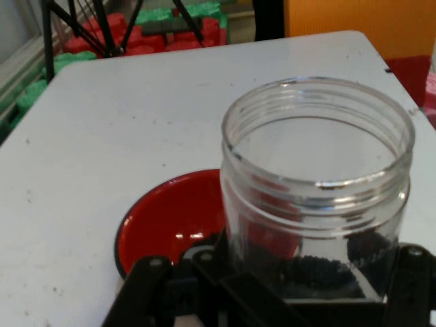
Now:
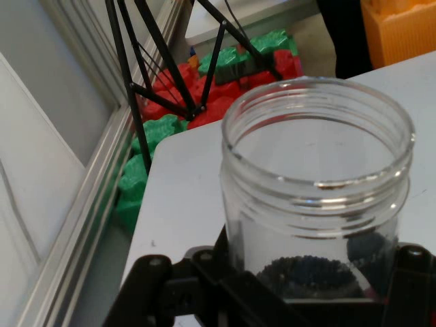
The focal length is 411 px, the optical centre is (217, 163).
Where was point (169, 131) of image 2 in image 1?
hidden
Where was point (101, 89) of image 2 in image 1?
[24, 13]
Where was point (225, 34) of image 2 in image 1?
out of view
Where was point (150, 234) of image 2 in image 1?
[30, 134]
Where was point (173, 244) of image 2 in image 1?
[48, 144]
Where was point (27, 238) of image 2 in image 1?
out of view
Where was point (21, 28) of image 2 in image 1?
out of view
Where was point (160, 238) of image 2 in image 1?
[38, 138]
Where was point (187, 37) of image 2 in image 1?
out of view
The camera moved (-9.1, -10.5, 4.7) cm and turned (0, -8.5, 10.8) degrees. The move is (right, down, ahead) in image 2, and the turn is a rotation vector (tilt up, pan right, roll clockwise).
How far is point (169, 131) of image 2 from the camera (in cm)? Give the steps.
In image 1: hidden, so can't triangulate
Depth ≈ 96.8 cm
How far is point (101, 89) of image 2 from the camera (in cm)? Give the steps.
In image 1: (24, 13)
Lens distortion: small
Without the rotation = (24, 13) rotated by (0, 8.5, -10.8) degrees = (71, 53)
Shift in y = 53 - 89 = -36 px
Pixels from centre = 53 - 163 = -110 px
Depth = (focal length × move down - pixels from centre × move ahead) / shift = (411 × (-10.5) - (-110) × 4.7) / (-36) = (-4315.5 - (-517)) / (-36) = -3798.5 / (-36) = 105.5 cm
